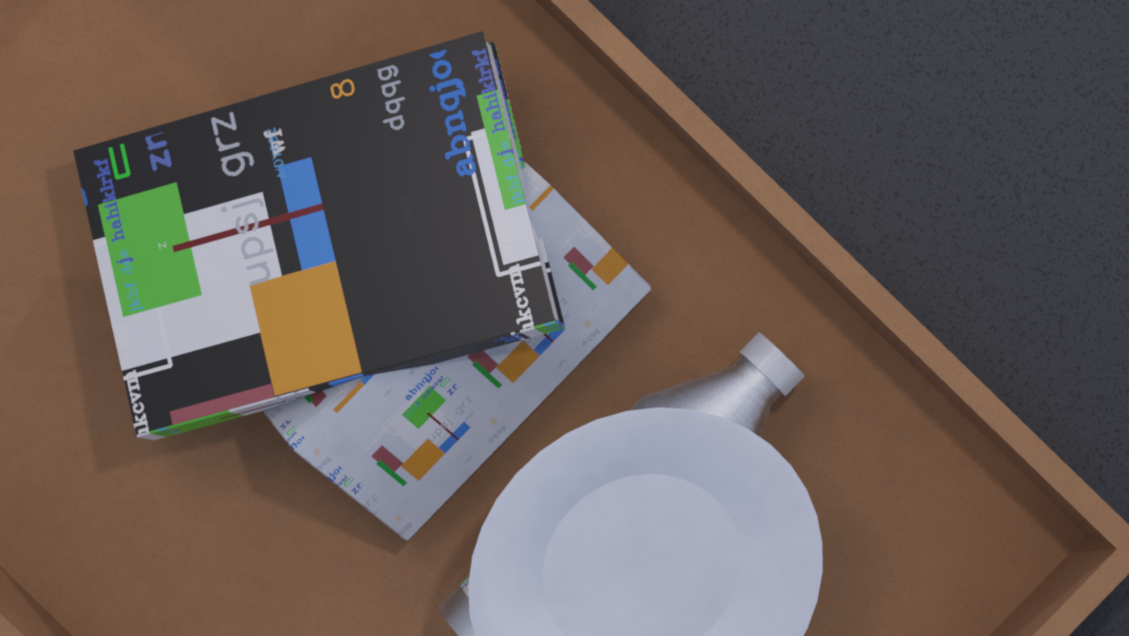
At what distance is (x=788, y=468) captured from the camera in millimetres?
1229

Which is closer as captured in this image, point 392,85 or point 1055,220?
point 392,85

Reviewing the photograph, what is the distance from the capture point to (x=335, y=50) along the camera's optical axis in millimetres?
1310

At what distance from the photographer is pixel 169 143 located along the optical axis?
1250mm

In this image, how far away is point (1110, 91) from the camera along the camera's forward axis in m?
1.312

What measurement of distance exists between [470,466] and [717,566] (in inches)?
5.00

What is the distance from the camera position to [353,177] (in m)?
1.232

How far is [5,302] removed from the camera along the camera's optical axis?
131.1 cm

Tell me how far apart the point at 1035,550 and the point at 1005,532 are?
0.017m

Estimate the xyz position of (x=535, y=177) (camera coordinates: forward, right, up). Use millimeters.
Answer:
(1233, -13, 64)

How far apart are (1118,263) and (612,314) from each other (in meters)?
0.249

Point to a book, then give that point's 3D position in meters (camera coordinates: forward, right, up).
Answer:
(317, 237), at (1.232, -0.112, 0.036)

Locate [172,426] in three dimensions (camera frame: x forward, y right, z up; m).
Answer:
(1.237, -0.179, -0.050)

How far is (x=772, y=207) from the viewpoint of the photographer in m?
1.238

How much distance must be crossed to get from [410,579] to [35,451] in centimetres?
19.1

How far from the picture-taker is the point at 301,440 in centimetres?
122.6
